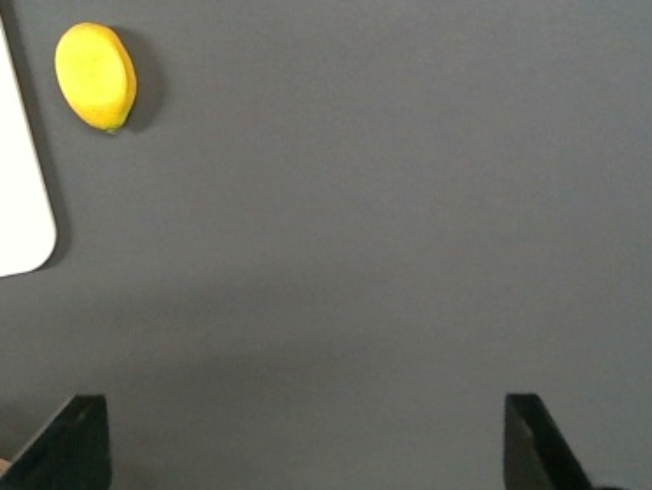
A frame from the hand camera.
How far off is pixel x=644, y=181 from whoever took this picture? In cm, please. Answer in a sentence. The distance between the lens and pixel x=644, y=181 is 57.0 centimetres.
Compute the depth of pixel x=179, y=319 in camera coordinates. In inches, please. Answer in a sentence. Measured from the camera, pixel x=179, y=319 is 23.9 inches away.
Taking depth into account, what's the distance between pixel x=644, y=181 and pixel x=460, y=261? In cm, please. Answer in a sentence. As the crow flies, pixel x=644, y=181 to pixel x=460, y=261 is 17.3 centimetres.
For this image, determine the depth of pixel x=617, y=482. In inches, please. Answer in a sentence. The distance between the lens and pixel x=617, y=482 is 25.4 inches.
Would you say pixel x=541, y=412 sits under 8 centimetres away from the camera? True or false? false
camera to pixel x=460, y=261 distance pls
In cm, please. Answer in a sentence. Measured from the camera, pixel x=460, y=261 is 59.1 centimetres away.
